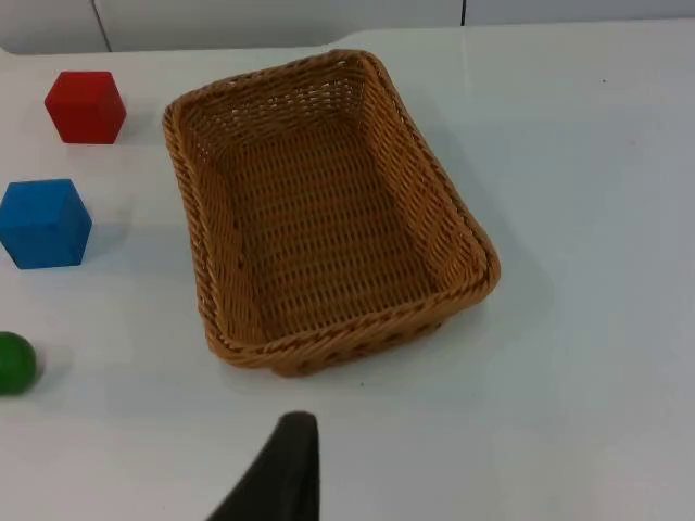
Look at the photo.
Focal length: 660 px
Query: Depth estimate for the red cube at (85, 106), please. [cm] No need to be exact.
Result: Around 59cm.
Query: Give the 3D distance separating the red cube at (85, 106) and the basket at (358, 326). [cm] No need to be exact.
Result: approx 36cm
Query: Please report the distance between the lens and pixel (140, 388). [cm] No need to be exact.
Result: Maybe 46cm.
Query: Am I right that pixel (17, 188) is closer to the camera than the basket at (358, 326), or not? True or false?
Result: False.
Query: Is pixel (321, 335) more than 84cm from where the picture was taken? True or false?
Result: False.
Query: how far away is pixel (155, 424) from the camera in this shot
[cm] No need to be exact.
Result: About 44cm from the camera.
